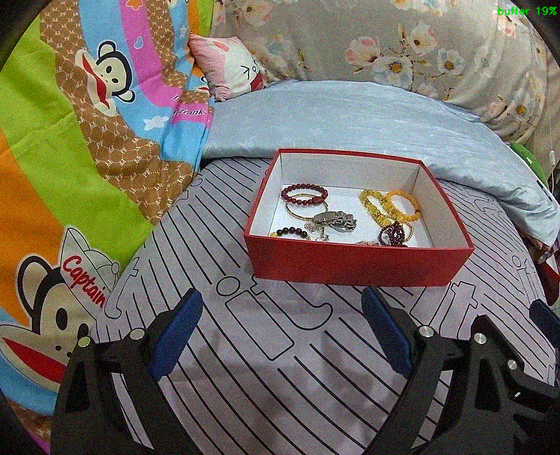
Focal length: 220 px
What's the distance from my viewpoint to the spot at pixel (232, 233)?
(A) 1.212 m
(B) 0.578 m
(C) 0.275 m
C

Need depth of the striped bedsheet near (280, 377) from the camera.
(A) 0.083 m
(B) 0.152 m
B

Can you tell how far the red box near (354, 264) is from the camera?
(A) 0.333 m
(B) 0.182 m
B

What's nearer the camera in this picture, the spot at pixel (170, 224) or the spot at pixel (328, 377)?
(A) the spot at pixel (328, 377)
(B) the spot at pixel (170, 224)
A

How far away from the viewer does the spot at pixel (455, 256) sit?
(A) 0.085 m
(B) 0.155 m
B

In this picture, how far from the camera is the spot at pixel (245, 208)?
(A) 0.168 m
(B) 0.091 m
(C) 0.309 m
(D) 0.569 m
C

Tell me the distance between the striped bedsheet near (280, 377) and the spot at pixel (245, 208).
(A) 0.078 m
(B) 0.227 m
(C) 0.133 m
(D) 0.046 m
B

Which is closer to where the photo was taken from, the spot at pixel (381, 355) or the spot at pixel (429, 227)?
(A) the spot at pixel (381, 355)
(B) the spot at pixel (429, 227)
A

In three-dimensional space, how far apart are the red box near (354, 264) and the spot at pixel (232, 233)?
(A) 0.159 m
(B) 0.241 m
A

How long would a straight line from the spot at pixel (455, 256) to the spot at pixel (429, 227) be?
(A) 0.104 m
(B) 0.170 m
A

